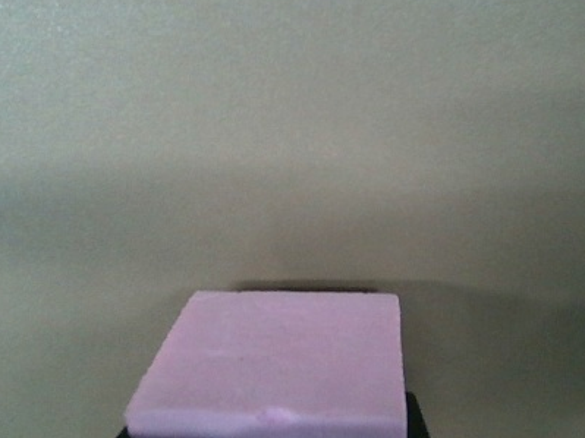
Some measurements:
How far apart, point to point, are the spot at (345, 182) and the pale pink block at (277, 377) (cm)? About 6.8 centimeters
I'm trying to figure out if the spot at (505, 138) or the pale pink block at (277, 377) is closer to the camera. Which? The pale pink block at (277, 377)
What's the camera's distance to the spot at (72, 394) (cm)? About 20.5 centimeters
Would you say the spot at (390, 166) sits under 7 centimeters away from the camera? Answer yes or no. No
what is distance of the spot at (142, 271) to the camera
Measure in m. About 0.190 meters
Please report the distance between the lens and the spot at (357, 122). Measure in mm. About 169 millimeters
